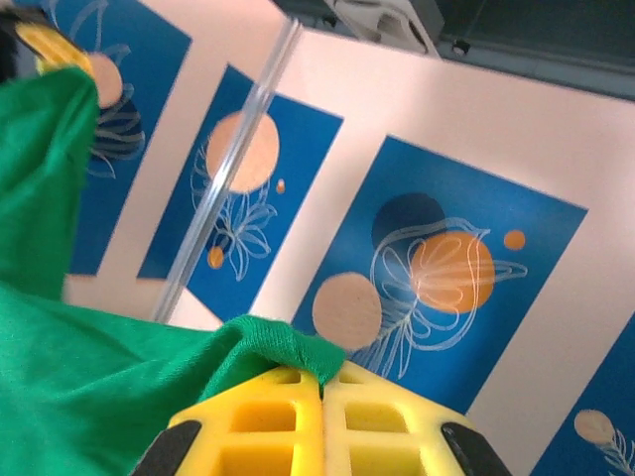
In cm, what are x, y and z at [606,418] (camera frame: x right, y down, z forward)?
(44.8, 27.9, 59.5)

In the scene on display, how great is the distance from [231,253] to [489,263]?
2.145 ft

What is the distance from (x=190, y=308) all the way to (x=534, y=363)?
87.4 cm

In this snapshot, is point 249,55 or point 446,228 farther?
point 249,55

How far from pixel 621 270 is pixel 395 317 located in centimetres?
38.8

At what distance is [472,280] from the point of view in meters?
0.73

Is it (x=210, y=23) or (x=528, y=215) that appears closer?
(x=528, y=215)

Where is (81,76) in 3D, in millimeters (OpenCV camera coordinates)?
(-190, -131, 314)

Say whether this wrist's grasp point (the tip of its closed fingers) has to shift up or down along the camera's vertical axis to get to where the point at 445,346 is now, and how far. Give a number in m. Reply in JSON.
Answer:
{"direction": "down", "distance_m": 0.172}

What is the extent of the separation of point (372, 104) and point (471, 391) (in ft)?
2.09

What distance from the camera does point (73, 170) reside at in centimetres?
31.2

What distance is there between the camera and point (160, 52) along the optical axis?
83.5 cm

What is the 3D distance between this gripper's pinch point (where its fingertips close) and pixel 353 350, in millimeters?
775

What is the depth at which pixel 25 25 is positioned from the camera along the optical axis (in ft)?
1.01

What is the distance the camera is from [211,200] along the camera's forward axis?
1095 millimetres

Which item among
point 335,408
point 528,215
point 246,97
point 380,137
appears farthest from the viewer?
point 246,97

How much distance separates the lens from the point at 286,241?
3.202ft

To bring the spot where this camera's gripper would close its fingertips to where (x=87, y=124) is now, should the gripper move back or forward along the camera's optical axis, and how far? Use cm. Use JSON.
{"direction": "forward", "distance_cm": 22.4}

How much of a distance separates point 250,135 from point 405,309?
63.4 cm

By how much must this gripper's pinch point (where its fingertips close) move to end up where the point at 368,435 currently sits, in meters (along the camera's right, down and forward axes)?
(0.007, -0.002, -0.033)

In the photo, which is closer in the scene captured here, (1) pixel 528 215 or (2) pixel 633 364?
(2) pixel 633 364

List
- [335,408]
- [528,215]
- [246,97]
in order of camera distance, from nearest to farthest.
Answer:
[335,408], [528,215], [246,97]

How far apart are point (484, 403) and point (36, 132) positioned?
2.451 ft

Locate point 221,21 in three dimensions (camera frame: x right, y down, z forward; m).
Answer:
(-0.221, -0.510, 0.910)

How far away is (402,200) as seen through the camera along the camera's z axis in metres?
0.83

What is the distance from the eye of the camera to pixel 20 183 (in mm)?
289

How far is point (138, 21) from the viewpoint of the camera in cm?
78.0
